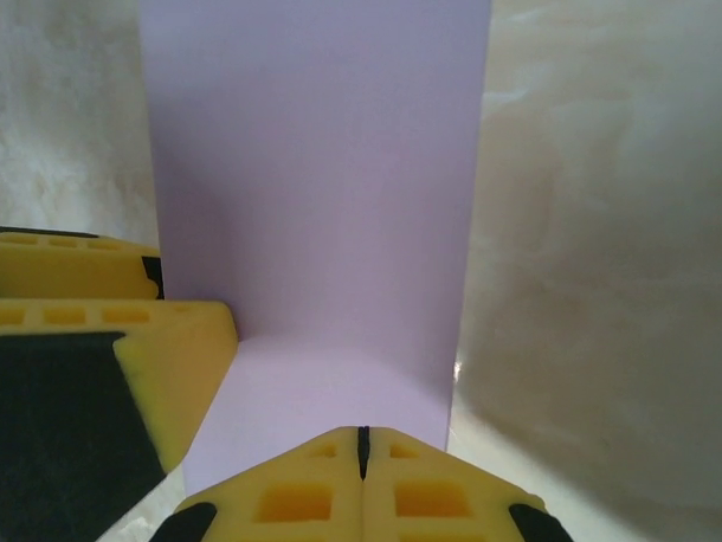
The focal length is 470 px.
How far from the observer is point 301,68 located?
0.110 m

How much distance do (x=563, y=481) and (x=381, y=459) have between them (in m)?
0.040

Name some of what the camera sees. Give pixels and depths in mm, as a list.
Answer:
- paper (315, 166): 113 mm

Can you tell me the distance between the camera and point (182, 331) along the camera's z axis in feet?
0.345

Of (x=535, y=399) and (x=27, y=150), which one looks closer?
(x=535, y=399)

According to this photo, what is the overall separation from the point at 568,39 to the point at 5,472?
0.405ft

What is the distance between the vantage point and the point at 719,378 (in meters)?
0.071

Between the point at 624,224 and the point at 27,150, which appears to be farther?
the point at 27,150

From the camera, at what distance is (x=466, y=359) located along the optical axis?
0.324 ft

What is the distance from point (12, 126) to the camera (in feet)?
0.836

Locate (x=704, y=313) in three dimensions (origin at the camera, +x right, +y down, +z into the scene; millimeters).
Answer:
(53, 6, 70)

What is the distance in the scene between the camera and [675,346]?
73mm

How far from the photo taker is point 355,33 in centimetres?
10.0

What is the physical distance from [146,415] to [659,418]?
0.320 ft

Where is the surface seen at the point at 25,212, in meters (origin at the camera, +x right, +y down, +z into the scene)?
(-0.196, -0.034, 0.270)

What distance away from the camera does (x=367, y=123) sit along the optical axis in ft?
0.337

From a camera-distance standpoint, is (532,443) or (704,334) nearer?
(704,334)

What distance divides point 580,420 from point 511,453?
0.018m
